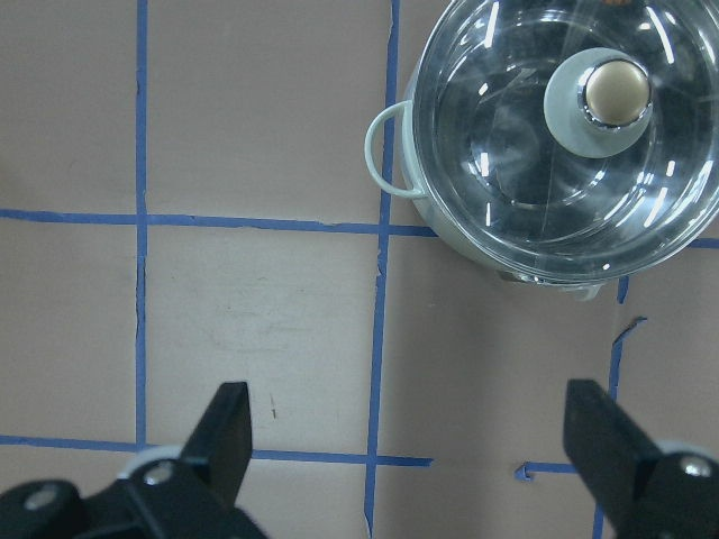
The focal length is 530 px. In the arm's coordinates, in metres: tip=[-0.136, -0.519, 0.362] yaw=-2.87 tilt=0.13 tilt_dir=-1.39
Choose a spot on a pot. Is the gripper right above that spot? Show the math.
Pot: at (557, 118)
Going straight down, the gripper lands at: (385, 277)
Offset right in the image ≈ 0.109 m
Offset up in the image ≈ 0.117 m
Image right, in the arm's axes = (cos(yaw), sin(yaw)) = (cos(-2.87), sin(-2.87)) = (-0.963, -0.268)
Image up, in the arm's axes = (-sin(yaw), cos(yaw)) = (0.268, -0.963)
Move = offset right · image right + offset up · image up = 0.109 · (-0.963, -0.268) + 0.117 · (0.268, -0.963) = (-0.074, -0.142) m
Target = tip + move = (-0.136, -0.519) + (-0.074, -0.142) = (-0.210, -0.661) m
Length of the move = √((-0.074)² + (-0.142)²) = 0.160 m
Lined up (within 0.02 m)? 0.160 ≥ 0.02, so no
